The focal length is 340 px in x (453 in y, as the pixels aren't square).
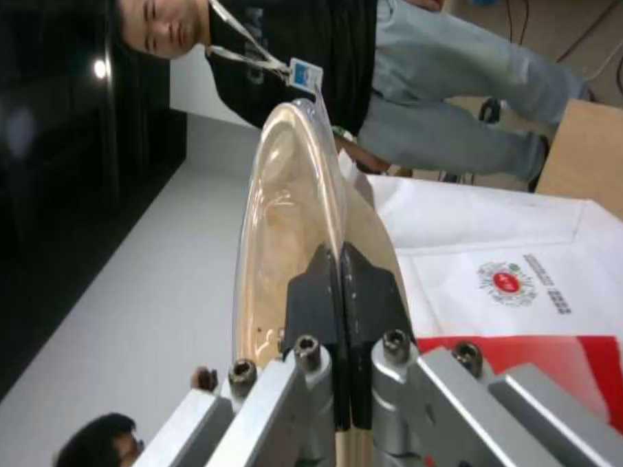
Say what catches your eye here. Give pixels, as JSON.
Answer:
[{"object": "bag", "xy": [513, 264]}]

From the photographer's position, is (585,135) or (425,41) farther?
(425,41)

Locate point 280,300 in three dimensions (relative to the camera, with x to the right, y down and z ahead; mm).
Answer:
(-17, 28, 188)

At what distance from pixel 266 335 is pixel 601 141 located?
443mm

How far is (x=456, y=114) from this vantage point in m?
1.099

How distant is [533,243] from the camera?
9.92 inches

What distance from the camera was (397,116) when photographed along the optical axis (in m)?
1.049

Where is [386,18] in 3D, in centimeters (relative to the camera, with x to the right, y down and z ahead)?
(20.8, -44.8, 93.6)

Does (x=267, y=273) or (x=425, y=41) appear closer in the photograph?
(x=267, y=273)

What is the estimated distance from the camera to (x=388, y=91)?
39.90 inches

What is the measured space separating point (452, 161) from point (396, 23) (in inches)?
15.89

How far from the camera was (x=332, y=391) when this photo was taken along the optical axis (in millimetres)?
94

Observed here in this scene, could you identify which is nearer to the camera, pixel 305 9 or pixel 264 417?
pixel 264 417

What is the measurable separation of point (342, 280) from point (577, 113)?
489 millimetres

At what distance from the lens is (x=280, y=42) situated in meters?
0.962

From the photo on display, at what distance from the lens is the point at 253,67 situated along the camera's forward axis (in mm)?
1004

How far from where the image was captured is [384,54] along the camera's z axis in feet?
3.176

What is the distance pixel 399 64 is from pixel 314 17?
264mm
